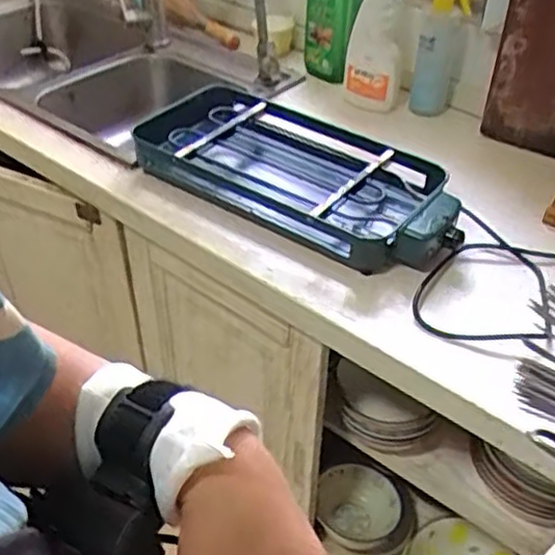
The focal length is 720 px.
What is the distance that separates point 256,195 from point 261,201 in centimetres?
1.0

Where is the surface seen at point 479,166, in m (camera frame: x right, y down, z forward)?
(0.348, -0.191, 1.235)

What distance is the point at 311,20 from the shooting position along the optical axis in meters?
1.368

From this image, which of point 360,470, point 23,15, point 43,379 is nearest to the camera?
point 43,379

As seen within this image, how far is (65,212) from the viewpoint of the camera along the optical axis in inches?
49.10

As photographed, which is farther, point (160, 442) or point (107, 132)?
point (107, 132)

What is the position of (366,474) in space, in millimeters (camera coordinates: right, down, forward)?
(170, 376, 1366)

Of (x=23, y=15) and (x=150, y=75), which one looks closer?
(x=150, y=75)

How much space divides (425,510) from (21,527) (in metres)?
1.250

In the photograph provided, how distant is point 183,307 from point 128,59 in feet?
2.024

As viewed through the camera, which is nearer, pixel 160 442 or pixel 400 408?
pixel 160 442

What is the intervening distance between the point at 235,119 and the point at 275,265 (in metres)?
0.318

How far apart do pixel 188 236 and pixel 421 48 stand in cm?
52.2

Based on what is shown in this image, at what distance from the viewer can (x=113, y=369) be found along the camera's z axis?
402 mm

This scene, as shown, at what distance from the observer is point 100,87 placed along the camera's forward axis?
1444mm

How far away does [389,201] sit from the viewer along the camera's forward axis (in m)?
1.052

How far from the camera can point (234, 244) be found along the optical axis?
1.033 m

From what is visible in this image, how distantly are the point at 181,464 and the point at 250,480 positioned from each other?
0.035m

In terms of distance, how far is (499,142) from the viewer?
1276 millimetres

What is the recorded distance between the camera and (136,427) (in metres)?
0.365

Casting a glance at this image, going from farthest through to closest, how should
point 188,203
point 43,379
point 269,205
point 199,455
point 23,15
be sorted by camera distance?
point 23,15
point 188,203
point 269,205
point 43,379
point 199,455

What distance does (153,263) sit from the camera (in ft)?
3.814

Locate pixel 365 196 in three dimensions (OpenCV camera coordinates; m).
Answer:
(0.130, -0.119, 1.061)
